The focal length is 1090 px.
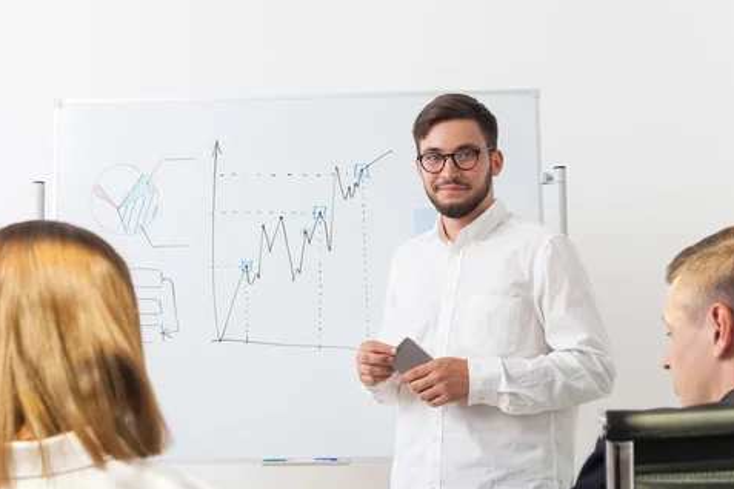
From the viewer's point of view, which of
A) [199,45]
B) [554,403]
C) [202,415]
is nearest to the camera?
[554,403]

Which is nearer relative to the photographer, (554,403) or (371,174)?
(554,403)

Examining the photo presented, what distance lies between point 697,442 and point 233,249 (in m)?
1.97

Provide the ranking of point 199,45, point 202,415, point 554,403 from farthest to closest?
1. point 199,45
2. point 202,415
3. point 554,403

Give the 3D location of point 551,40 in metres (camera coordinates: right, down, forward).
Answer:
(0.57, -0.63, 3.38)

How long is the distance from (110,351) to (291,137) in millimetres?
1931

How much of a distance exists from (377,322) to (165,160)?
28.9 inches

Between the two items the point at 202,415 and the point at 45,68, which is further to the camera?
the point at 45,68

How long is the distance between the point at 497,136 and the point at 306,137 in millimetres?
548

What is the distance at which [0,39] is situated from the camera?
350cm

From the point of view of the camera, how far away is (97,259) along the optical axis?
115 cm

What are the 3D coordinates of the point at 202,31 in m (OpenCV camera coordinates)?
(-0.52, -0.67, 3.46)

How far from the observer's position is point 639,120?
3.34m

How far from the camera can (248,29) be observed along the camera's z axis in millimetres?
3457

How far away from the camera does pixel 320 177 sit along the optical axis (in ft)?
9.77

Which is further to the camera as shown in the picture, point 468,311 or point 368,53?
point 368,53

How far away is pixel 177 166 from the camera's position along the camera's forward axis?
300 cm

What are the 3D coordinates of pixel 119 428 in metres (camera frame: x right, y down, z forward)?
(-0.25, 0.19, 1.12)

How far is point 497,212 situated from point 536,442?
53 cm

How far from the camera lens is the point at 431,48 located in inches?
134

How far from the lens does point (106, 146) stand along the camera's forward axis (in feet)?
9.92

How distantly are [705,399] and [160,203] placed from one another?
190cm

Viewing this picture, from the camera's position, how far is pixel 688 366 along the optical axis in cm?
141
